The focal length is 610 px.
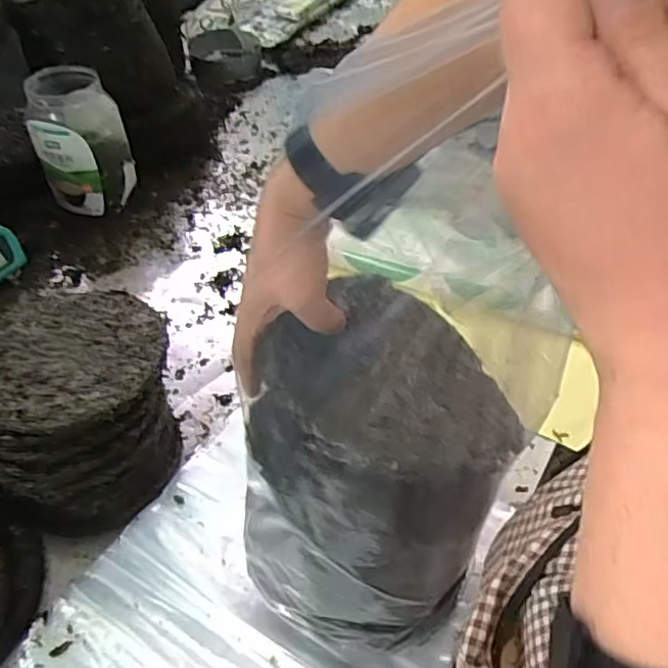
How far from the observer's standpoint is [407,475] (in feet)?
1.249

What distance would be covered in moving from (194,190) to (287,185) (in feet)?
2.487

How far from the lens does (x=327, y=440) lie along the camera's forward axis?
378 mm

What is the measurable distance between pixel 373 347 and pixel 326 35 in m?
1.300

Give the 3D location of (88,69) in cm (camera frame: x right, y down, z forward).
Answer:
(-38.9, -41.8, 96.4)

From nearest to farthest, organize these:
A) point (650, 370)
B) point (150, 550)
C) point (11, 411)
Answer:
point (650, 370) → point (11, 411) → point (150, 550)

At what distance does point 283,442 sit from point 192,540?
30.2 cm

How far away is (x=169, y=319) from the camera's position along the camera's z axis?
2.872ft

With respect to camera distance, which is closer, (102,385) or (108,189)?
(102,385)

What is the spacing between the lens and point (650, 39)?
0.163m

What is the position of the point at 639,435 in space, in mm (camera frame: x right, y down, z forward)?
(81, 27, 162)

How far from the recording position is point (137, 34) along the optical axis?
1.030 metres

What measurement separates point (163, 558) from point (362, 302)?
357 millimetres

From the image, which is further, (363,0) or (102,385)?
(363,0)

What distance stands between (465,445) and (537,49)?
300 millimetres

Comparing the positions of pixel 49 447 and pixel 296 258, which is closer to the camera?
pixel 296 258

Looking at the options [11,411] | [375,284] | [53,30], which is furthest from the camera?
[53,30]

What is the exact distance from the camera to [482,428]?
1.472 ft

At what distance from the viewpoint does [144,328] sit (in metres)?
0.657

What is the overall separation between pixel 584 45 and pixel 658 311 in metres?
0.072

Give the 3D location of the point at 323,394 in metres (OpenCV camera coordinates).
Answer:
(-0.007, 0.041, 0.414)

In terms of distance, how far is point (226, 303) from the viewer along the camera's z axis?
91.1cm

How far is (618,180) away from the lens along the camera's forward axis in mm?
150
